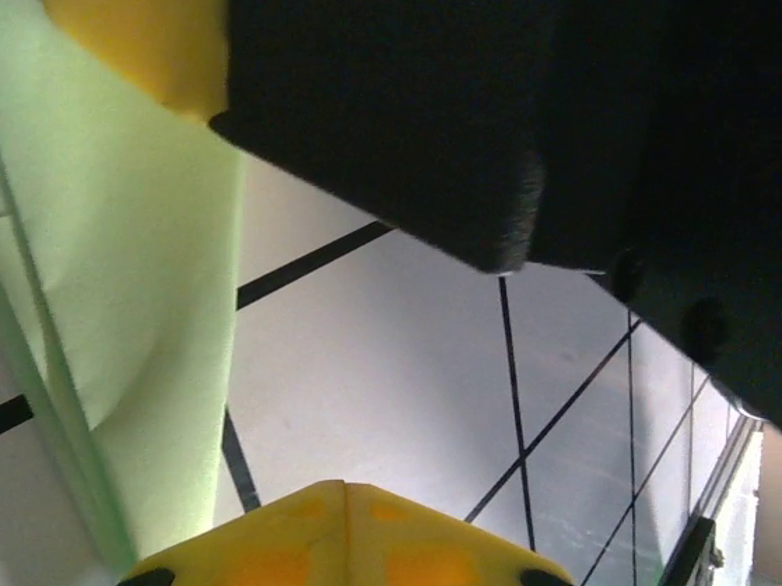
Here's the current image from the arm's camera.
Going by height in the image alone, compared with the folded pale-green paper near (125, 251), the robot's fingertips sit lower.
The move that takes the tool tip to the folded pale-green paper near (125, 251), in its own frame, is 1.4 in to the left, 1.6 in up and 0.5 in forward.
